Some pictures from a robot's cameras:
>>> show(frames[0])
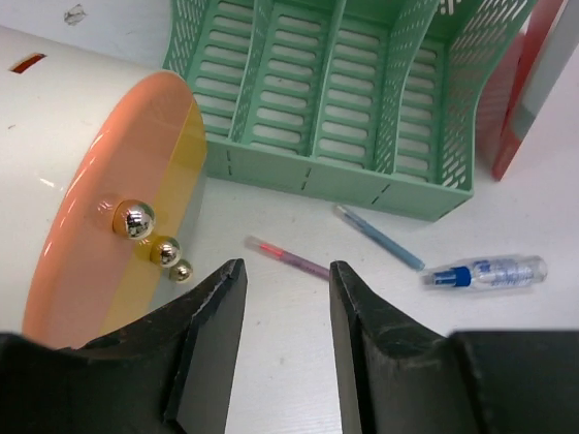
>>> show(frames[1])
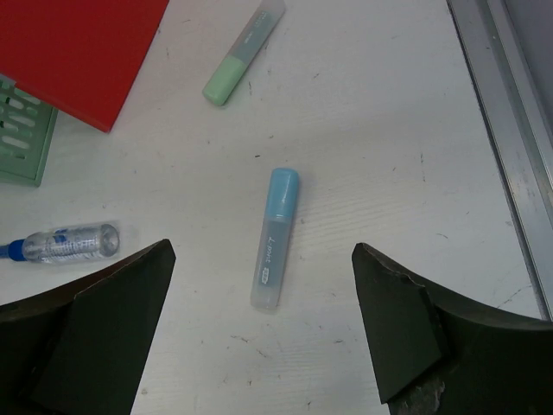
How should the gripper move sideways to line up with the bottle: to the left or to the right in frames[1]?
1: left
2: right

1

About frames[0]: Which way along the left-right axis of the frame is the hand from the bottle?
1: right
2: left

2

